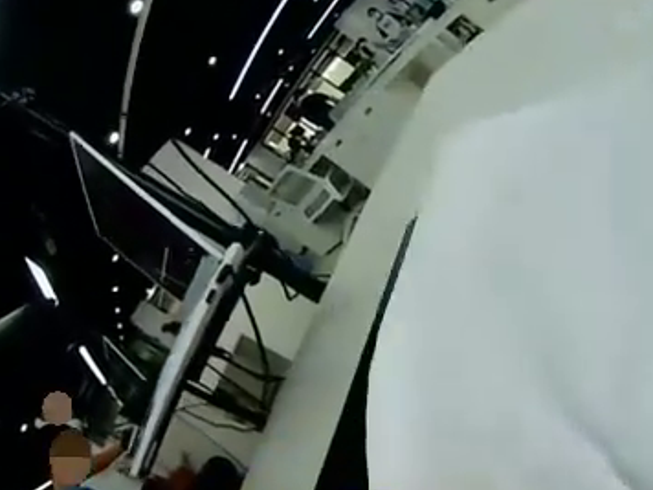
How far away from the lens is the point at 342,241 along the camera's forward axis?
135.42 inches

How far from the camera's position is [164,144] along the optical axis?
4628 millimetres

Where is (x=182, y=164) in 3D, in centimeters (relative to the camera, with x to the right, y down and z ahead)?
(-175.5, -104.9, 448.7)

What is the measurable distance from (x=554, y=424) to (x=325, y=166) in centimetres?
311.0

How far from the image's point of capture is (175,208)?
0.404 metres

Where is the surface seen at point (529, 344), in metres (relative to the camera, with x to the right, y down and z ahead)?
(0.090, 0.041, 0.151)

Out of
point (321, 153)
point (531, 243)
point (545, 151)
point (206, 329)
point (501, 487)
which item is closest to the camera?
point (501, 487)

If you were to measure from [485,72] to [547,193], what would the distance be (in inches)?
16.33

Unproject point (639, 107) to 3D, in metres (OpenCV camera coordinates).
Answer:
(0.177, -0.095, 0.164)

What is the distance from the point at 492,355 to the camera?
0.544 ft

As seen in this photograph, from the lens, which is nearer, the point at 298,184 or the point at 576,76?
the point at 576,76

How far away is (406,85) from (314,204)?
1.265 meters

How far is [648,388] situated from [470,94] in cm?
52.0

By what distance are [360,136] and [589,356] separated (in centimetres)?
262.5

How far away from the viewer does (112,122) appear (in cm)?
327.7

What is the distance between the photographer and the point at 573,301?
14.3 cm

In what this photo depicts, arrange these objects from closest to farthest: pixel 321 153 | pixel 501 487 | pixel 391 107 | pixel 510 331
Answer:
pixel 501 487 → pixel 510 331 → pixel 391 107 → pixel 321 153

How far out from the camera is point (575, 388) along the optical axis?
4.55 inches

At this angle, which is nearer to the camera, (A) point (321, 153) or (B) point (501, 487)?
(B) point (501, 487)

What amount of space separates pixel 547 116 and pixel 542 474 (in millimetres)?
271

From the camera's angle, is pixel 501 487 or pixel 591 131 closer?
pixel 501 487

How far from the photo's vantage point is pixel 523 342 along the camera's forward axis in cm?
15.5

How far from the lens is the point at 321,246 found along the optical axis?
3.560 m
